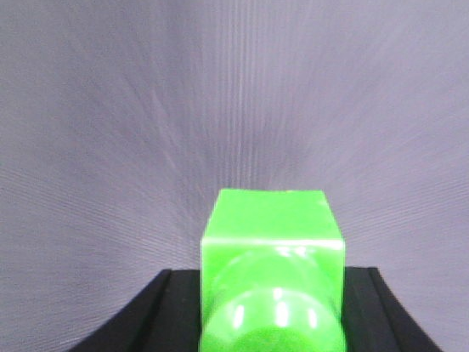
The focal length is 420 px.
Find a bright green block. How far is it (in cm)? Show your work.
Position in the image: (274, 251)
Edge pixels: (201, 293), (341, 295)
Apparent span = √((341 - 201)² + (295 - 293)²) = 140 px
Real span ≈ 3.0 cm
Distance = focal length · real span / apparent span = 420 · 3.0 / 140 = 9.0 cm
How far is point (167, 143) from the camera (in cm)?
19.1
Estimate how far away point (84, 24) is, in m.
0.184
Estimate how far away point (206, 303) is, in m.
0.089
